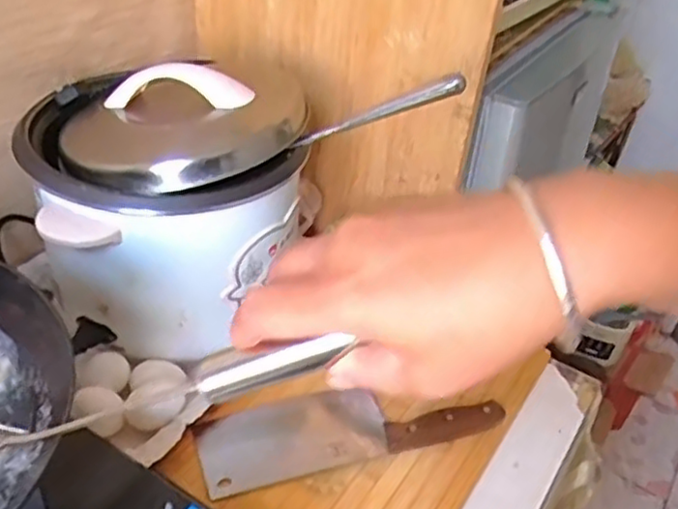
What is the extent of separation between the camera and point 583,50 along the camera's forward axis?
3.760ft

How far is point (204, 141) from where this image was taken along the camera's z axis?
2.197 feet

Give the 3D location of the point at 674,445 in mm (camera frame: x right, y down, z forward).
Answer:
(868, 494, 1844)

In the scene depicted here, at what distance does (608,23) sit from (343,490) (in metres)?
0.813

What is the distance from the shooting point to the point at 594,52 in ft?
3.741

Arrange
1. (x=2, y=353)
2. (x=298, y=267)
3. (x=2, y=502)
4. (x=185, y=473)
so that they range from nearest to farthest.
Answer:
(x=298, y=267) → (x=2, y=502) → (x=2, y=353) → (x=185, y=473)

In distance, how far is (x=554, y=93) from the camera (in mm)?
1286

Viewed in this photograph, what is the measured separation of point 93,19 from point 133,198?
0.272 metres

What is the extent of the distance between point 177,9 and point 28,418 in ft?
1.922

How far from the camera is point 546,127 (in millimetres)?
1366

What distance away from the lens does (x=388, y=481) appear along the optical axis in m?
0.634

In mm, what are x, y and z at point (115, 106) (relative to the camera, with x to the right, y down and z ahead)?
(-218, -144, 691)

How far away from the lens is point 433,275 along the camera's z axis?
23.1 centimetres

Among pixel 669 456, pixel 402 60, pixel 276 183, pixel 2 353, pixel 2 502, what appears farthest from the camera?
pixel 669 456

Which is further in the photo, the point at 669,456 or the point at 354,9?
the point at 669,456

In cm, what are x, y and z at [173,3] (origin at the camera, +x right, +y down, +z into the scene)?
(-20.1, -30.6, 86.2)

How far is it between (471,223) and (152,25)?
0.707m

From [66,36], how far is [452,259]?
2.115ft

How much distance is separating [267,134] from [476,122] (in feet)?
0.838

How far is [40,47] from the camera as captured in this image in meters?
0.718

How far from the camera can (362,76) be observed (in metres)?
0.801

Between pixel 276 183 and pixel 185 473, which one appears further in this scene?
pixel 276 183

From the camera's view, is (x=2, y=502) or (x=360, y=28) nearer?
(x=2, y=502)
